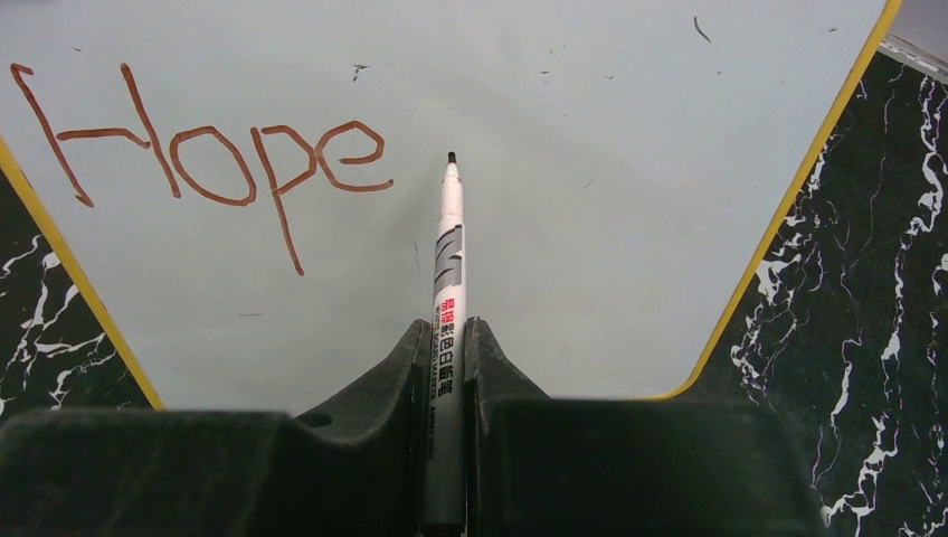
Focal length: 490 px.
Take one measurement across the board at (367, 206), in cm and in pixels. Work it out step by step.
Real size: about 35.1 cm
Edge pixels: (28, 206), (785, 206)
Size in the image = 785 - 28 = 757 px
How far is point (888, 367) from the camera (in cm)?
41.2
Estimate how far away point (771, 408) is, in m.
0.39
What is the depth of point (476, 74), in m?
0.19
